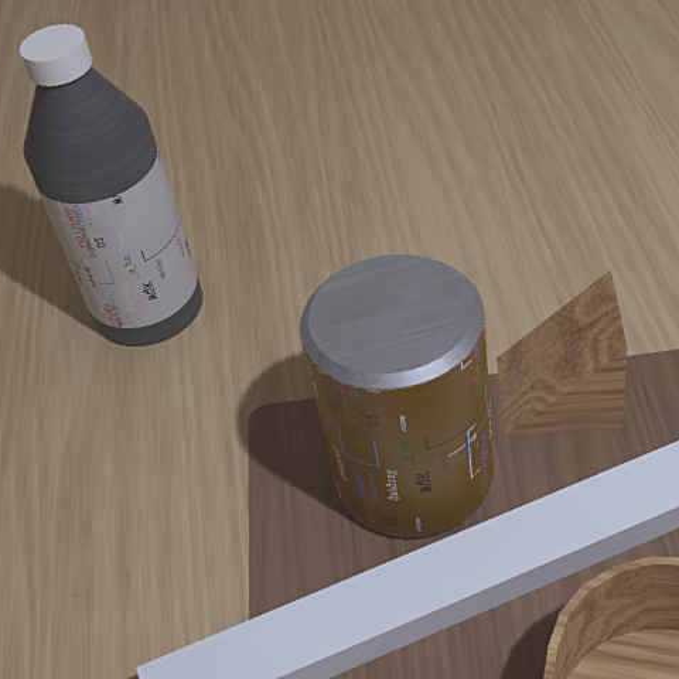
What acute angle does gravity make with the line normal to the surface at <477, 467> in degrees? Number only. 90
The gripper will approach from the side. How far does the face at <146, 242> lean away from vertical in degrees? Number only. 0
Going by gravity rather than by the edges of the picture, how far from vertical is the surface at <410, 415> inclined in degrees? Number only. 0
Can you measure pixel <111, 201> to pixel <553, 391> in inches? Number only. 9
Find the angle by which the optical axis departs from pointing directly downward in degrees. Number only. 44
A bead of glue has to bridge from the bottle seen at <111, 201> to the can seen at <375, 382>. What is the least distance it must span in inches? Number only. 5
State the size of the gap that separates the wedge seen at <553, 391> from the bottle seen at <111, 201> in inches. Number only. 7
